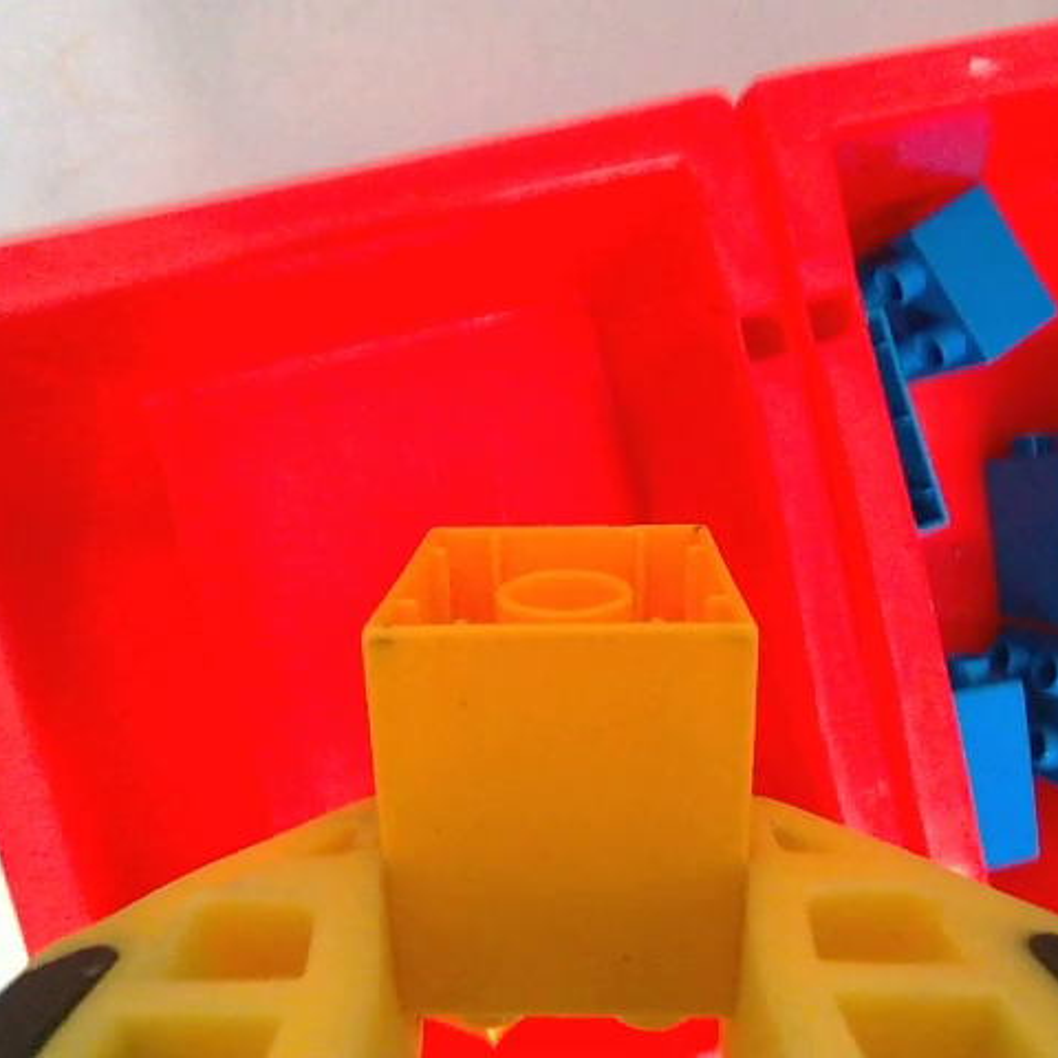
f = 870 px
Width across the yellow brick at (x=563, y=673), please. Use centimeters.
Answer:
3.2 cm
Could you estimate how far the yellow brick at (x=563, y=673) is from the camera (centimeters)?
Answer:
7.3 cm
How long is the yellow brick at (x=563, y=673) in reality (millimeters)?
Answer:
50 mm
